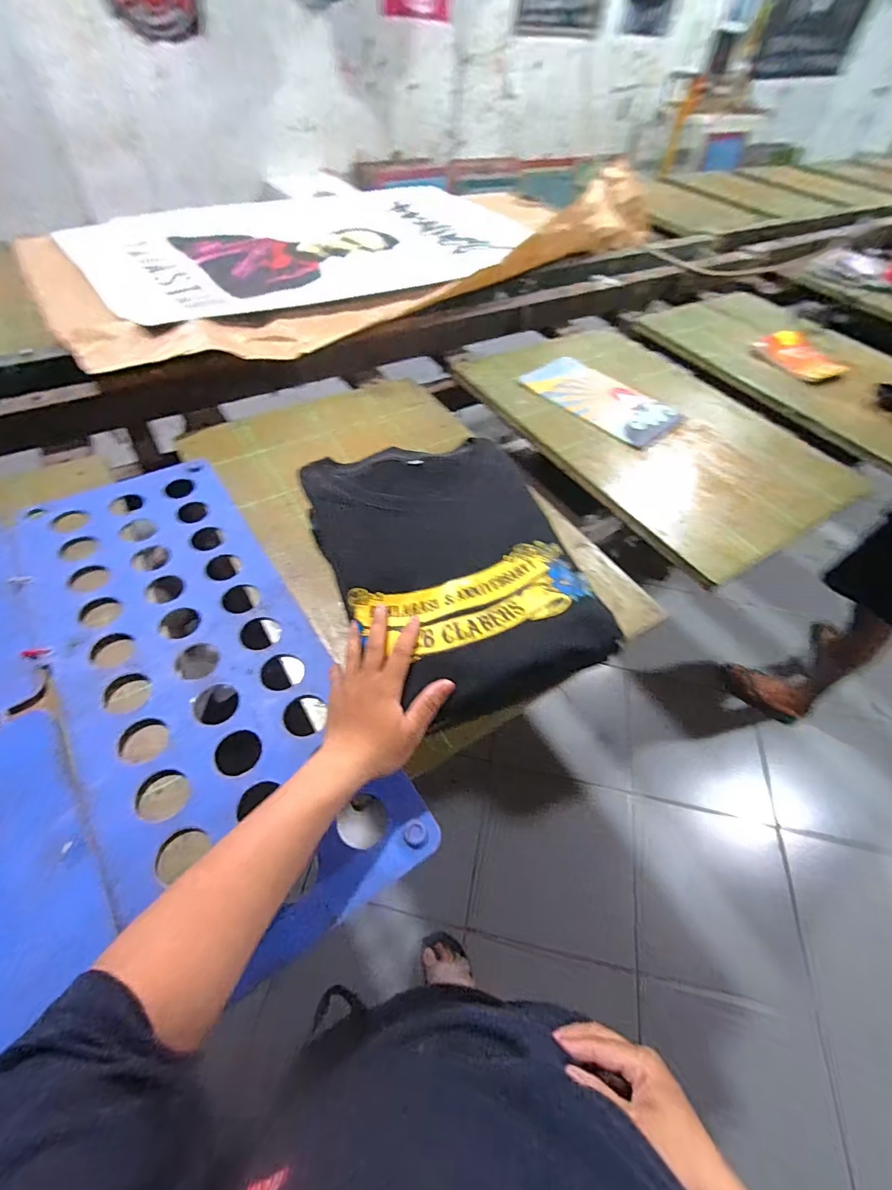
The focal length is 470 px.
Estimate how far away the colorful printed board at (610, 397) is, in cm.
80.3
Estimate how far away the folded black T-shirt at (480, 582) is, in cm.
47.6
